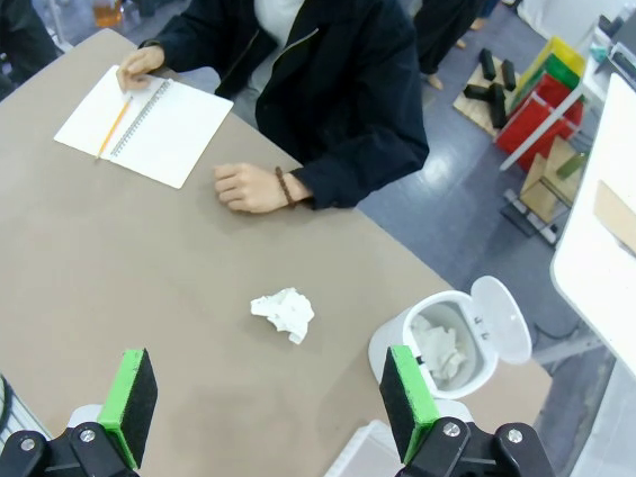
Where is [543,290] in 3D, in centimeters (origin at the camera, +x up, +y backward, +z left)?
(-24.3, -178.7, -110.6)

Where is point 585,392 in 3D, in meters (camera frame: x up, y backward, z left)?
(-0.733, -1.609, -1.331)

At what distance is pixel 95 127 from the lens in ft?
2.144

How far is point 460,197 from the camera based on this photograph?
1.902m

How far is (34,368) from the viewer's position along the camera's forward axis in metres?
0.478

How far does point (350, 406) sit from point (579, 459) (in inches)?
62.04

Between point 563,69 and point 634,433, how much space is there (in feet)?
6.373

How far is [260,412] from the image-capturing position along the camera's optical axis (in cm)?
52.9

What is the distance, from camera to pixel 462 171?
1.967 metres

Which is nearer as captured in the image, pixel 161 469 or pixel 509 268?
pixel 161 469

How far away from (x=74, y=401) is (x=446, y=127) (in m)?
2.066

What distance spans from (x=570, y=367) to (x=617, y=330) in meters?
1.160

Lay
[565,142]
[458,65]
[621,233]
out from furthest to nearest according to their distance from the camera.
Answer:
[458,65] > [565,142] > [621,233]

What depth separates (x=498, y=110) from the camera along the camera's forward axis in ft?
6.964

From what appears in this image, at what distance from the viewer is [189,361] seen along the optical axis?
0.537 metres

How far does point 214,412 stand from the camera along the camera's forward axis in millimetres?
516

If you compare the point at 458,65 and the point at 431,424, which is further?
the point at 458,65

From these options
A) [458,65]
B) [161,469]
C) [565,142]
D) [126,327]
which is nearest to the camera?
[161,469]

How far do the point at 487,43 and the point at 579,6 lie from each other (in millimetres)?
1053

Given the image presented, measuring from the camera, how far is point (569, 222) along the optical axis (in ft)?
2.682

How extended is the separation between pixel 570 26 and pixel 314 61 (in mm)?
3289

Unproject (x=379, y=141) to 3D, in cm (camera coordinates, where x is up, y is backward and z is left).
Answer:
(15.9, -65.0, -10.1)

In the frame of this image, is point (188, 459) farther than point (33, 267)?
No
